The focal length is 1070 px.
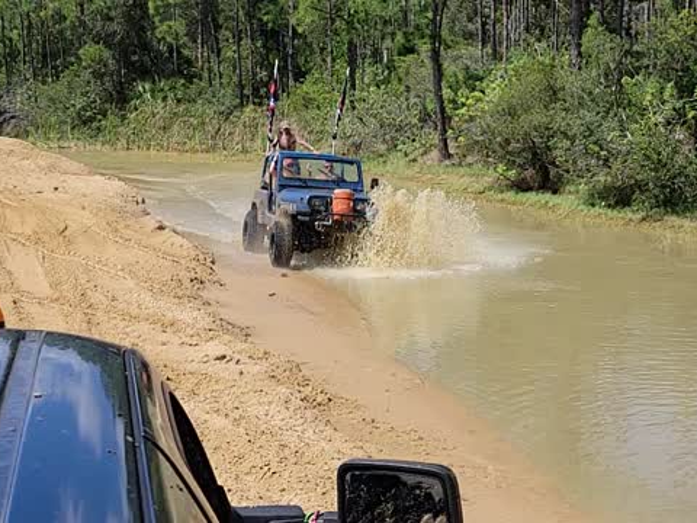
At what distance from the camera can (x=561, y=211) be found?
2368cm

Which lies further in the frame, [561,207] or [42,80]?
[42,80]

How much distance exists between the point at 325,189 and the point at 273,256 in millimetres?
1274

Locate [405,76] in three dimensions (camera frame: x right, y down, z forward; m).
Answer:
(2.30, -7.43, 42.82)

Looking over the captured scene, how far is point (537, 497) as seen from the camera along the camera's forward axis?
6.83m

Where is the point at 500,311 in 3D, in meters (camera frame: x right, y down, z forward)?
(1.81, 0.60, 12.69)

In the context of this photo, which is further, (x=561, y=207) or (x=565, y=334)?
(x=561, y=207)

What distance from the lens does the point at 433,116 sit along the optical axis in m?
37.9

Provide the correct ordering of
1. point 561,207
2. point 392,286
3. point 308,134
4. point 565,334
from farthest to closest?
point 308,134, point 561,207, point 392,286, point 565,334

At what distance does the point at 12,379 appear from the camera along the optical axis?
1851 millimetres

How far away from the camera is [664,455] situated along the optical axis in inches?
298

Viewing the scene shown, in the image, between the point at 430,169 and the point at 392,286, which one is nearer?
the point at 392,286

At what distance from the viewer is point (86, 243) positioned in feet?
47.3

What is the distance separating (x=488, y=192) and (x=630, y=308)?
1499 centimetres

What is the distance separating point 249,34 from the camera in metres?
56.3

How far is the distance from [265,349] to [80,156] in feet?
129

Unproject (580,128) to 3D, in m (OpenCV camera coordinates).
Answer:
(5.24, -3.01, 23.98)

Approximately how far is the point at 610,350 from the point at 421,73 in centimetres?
2982

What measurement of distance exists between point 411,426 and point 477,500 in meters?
1.56

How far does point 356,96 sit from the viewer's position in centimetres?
4421

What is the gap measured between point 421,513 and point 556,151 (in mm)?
22931

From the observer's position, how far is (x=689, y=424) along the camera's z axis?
325 inches

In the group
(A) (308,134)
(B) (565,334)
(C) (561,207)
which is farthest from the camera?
(A) (308,134)
